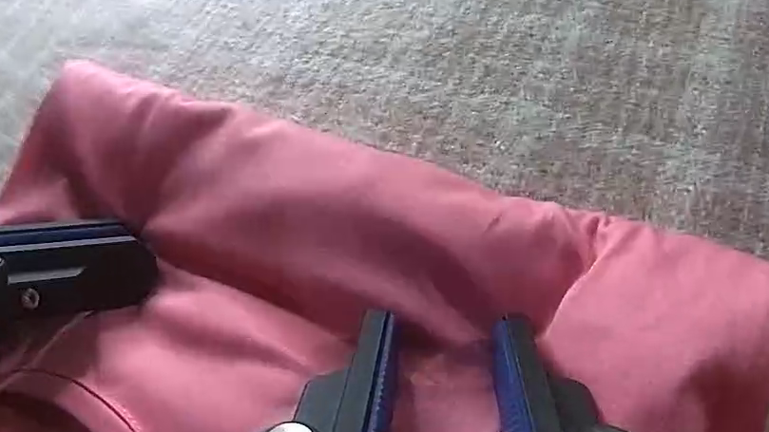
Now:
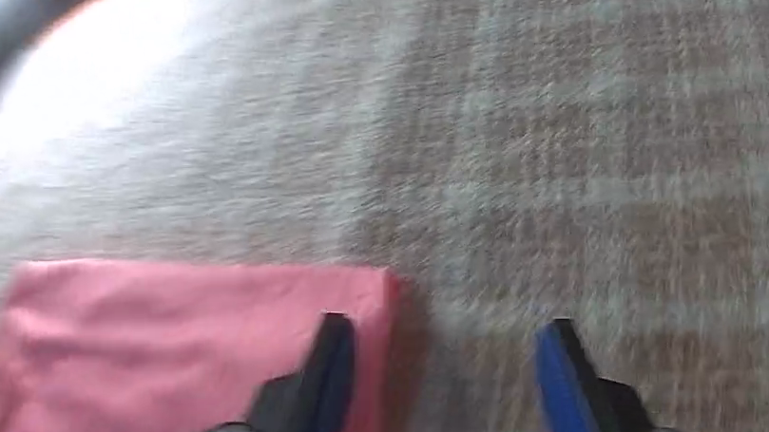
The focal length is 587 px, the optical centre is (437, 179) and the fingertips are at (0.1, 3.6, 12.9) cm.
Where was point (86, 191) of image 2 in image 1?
[210, 5]
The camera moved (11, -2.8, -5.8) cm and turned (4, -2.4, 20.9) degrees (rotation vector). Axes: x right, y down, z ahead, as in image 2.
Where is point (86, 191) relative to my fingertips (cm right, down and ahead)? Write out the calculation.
In image 1: (210, 5)
Lens distortion: too large to triangulate
Depth ≈ 28.5 cm
Right of the camera ≈ -19.6 cm
Down from the camera ≈ 0.7 cm
Offset = (right, down, depth) - fingertips = (-19.6, 0.7, 28.5) - (0.1, 3.6, 12.9) = (-19.7, -2.9, 15.6) cm
Is that point where the fingertips would close? no
